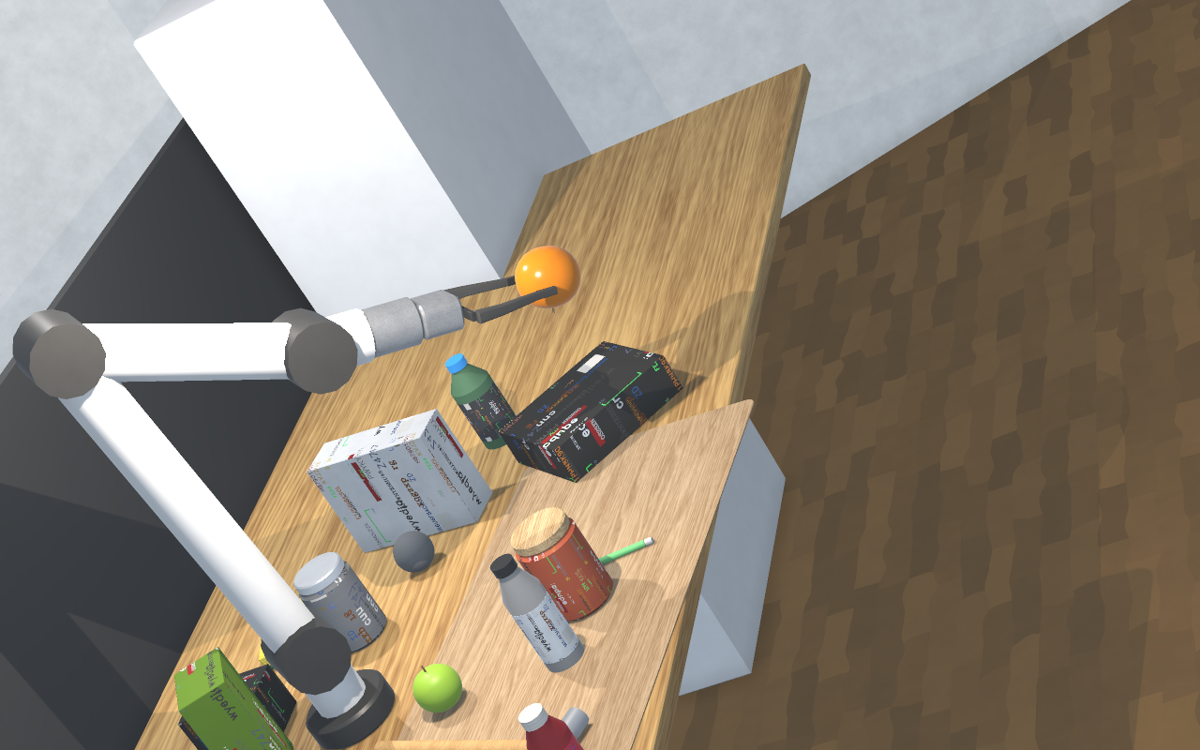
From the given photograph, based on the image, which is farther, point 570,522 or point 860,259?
point 860,259

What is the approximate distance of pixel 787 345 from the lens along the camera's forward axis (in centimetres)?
521.4

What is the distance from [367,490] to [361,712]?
444mm

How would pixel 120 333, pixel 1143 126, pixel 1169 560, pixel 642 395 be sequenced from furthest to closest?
pixel 1143 126 > pixel 1169 560 > pixel 642 395 > pixel 120 333

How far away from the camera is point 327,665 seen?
2800 mm

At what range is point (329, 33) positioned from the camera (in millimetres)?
3638

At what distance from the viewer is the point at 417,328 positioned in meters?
2.78

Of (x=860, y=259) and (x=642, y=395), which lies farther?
(x=860, y=259)

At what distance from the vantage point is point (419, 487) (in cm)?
315.2

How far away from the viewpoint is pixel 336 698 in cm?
283.1

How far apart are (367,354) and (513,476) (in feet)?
1.69

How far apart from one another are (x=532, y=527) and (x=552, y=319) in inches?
33.73

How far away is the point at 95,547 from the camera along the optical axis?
3.20 meters

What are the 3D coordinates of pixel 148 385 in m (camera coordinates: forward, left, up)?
(3.450, 0.683, -0.016)

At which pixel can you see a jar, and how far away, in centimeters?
(340, 599), 299.1 centimeters

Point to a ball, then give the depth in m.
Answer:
(413,551), 3.091 m

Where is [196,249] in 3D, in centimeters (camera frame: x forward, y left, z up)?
(369.6, 65.4, 20.3)

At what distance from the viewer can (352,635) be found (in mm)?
3012

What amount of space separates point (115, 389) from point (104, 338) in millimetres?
62
